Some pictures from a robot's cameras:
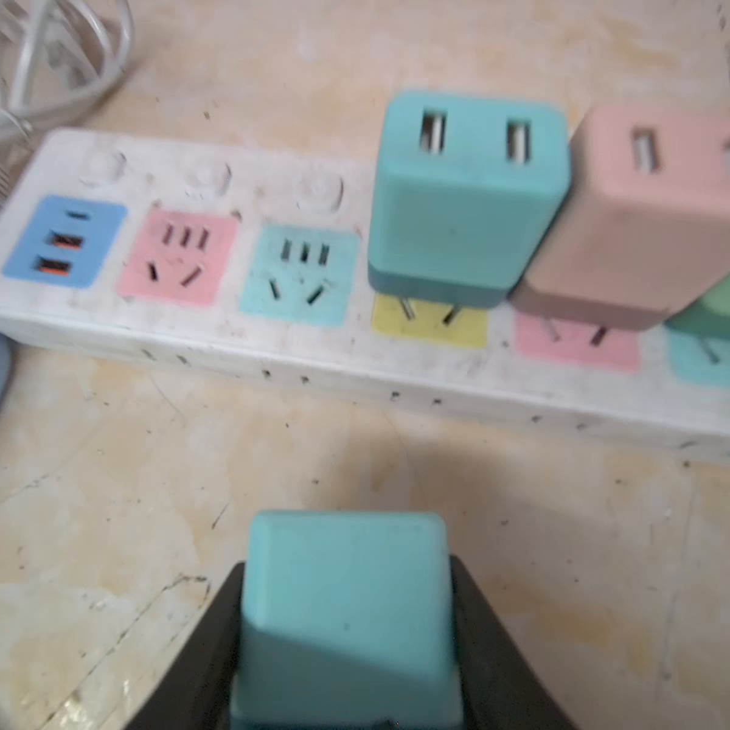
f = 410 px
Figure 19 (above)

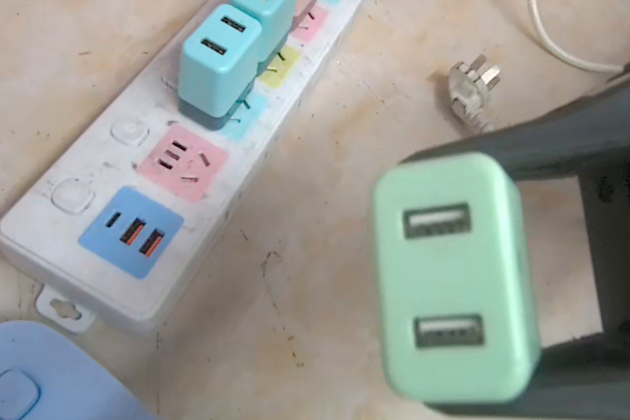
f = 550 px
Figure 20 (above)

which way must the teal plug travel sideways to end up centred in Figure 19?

Left.

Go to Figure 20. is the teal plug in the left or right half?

Right.

